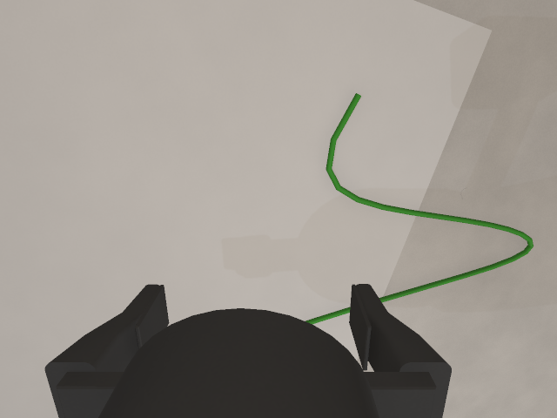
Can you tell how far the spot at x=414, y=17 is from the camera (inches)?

6.5 in from the camera.

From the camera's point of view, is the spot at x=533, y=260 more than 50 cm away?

No

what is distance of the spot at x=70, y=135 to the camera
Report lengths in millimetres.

Estimated at 158 mm.

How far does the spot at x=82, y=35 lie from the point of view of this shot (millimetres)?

Approximately 145 mm.

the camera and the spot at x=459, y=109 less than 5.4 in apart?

No

